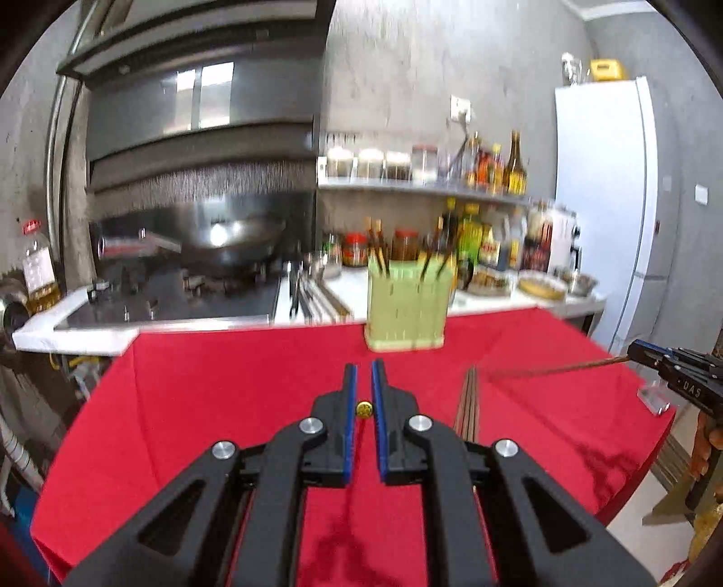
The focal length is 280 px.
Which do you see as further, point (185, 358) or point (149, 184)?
point (149, 184)

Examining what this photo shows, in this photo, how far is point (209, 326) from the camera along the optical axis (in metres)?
0.500

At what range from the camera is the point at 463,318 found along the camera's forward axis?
0.586m

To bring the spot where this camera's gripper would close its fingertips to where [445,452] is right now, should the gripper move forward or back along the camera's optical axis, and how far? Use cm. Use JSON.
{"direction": "back", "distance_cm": 6.9}

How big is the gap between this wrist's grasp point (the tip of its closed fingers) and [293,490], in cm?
8.2

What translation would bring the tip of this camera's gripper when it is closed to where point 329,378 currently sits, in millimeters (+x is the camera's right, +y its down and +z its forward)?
(-45, 73, 262)

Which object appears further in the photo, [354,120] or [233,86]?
[354,120]

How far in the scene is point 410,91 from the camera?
0.750 metres

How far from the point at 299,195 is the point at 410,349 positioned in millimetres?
627

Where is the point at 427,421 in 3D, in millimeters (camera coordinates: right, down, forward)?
(20, 35, 75)

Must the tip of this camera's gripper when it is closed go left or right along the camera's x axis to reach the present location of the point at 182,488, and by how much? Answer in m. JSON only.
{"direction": "left", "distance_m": 0.042}

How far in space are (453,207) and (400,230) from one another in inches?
8.84

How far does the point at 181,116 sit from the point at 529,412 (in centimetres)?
111.8

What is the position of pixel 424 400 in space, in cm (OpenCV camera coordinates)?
(8.7, 13.0, 35.3)

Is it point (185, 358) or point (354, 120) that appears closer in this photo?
point (185, 358)

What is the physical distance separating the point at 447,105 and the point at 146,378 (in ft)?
3.801

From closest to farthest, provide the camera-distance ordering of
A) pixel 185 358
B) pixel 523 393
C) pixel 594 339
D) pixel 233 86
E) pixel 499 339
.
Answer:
pixel 523 393 → pixel 185 358 → pixel 499 339 → pixel 233 86 → pixel 594 339

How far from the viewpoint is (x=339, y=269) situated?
0.817 metres

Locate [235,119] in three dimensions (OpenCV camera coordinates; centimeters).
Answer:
(-37.9, -55.8, 64.3)

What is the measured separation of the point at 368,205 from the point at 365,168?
0.506ft

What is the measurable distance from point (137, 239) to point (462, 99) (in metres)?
1.103

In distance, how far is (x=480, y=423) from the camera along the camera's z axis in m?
0.308

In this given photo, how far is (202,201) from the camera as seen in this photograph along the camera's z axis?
765 millimetres

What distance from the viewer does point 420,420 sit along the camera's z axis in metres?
0.076

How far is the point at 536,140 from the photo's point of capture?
2.912 feet

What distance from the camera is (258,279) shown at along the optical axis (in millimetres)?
723

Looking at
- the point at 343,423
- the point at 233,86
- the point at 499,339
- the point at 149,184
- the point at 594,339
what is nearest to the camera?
the point at 343,423
